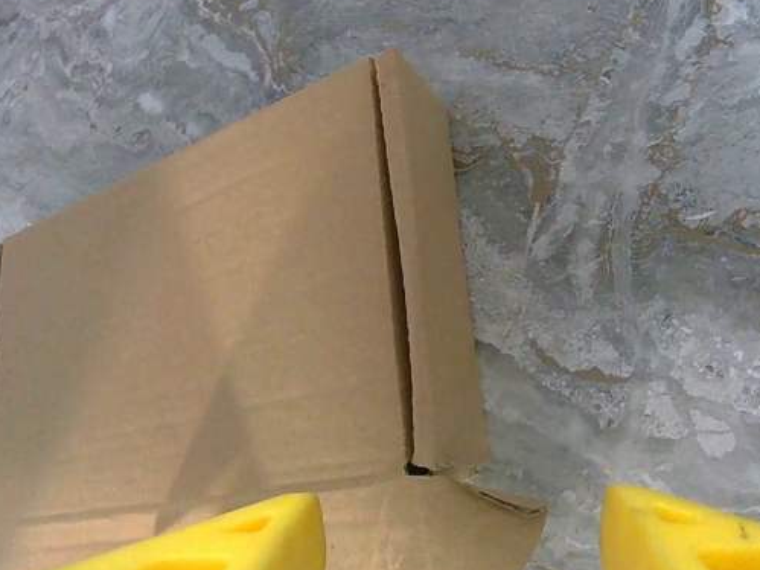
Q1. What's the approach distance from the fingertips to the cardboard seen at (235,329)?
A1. Approximately 14.1 centimeters.

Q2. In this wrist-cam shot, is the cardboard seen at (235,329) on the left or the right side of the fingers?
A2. Left.

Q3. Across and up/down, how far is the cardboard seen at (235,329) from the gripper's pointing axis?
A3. Left: 8.9 centimeters; down: 4.4 centimeters.

